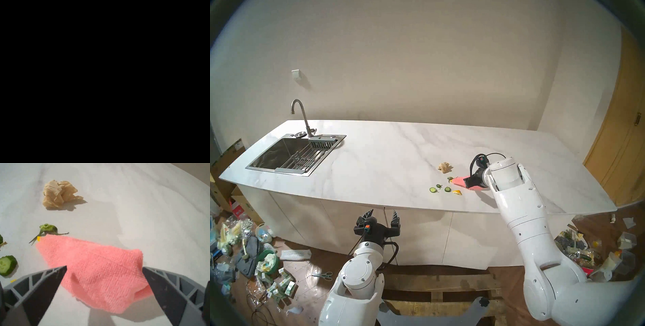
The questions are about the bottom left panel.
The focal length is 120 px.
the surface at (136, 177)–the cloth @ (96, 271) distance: 0.352 meters
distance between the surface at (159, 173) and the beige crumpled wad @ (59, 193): 0.403 meters
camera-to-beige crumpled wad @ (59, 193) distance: 0.197 meters
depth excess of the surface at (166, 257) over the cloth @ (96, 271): 0.103 meters
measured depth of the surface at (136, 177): 0.340 meters
